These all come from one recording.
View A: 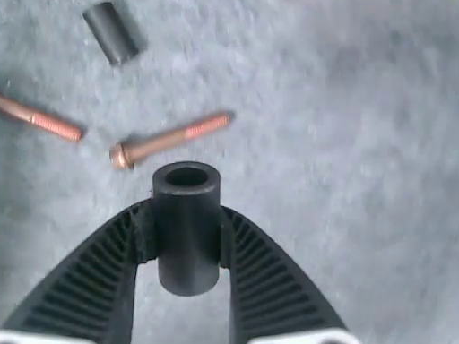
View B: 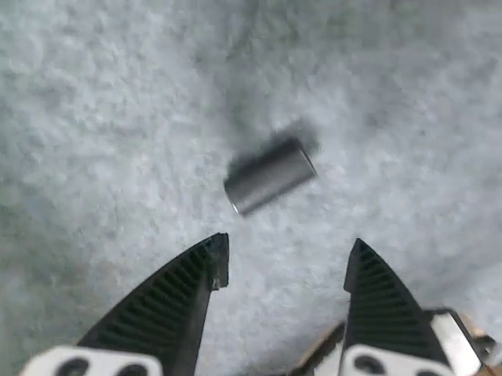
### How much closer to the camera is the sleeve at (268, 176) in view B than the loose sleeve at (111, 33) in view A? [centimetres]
8.9 centimetres.

